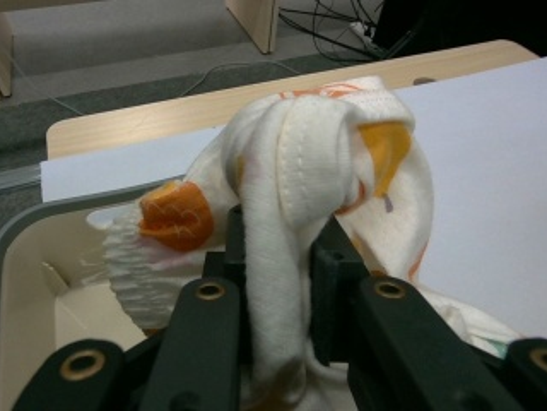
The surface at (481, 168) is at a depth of 452 mm.
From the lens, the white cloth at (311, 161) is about 83 mm away.
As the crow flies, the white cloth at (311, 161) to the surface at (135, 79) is 1818 mm.
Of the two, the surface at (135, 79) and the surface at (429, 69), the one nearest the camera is the surface at (429, 69).
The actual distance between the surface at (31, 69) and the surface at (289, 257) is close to 2069 mm.
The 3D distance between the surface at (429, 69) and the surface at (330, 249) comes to 641 mm.
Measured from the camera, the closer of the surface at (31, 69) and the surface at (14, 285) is the surface at (14, 285).
